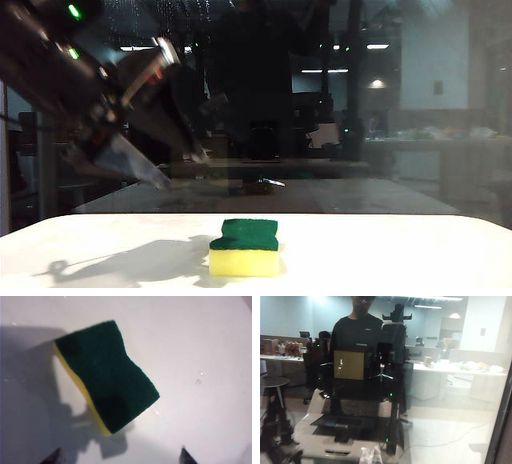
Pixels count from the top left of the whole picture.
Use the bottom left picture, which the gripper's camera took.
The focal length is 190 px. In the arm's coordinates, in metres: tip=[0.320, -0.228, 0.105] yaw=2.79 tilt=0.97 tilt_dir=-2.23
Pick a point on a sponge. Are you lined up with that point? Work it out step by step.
Sponge: pixel (108, 375)
Spot straight below the gripper: (82, 455)
Offset right in the picture ≈ 0.010 m
Offset up in the picture ≈ 0.076 m
Picture right, in the arm's axes = (cos(yaw), sin(yaw)) = (cos(2.79), sin(2.79)) = (-0.939, 0.344)
Picture up, in the arm's axes = (-sin(yaw), cos(yaw)) = (-0.344, -0.939)
Move = offset right × picture right + offset up × picture up = 0.010 × (-0.939, 0.344) + 0.076 × (-0.344, -0.939) = (-0.036, -0.068) m
Goal = tip + move = (0.320, -0.228) + (-0.036, -0.068) = (0.284, -0.296) m
Distance to move = √((-0.036)² + (-0.068)²) = 0.077 m
Lined up (within 0.02 m)? 0.077 ≥ 0.02, so no
